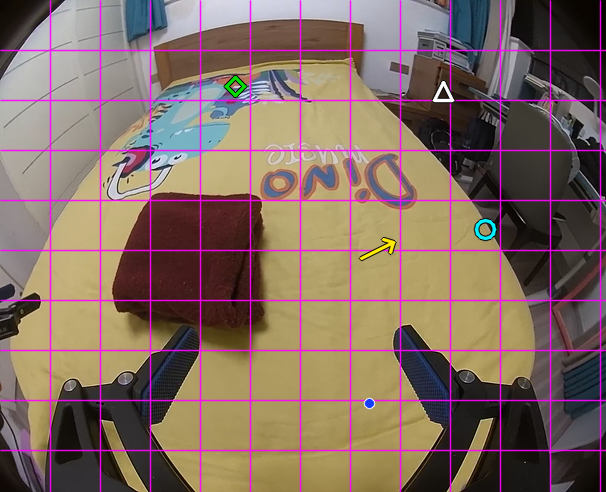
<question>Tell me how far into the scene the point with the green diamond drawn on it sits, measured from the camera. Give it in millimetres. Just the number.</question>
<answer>1081</answer>
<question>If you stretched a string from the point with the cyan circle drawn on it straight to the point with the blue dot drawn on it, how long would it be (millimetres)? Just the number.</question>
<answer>496</answer>
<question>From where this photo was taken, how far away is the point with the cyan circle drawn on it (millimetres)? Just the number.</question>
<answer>448</answer>
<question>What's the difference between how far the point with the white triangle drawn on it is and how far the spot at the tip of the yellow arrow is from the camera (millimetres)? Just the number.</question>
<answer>719</answer>
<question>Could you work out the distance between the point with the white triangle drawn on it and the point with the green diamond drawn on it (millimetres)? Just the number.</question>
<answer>1456</answer>
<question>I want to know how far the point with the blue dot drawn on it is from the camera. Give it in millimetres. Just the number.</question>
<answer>264</answer>
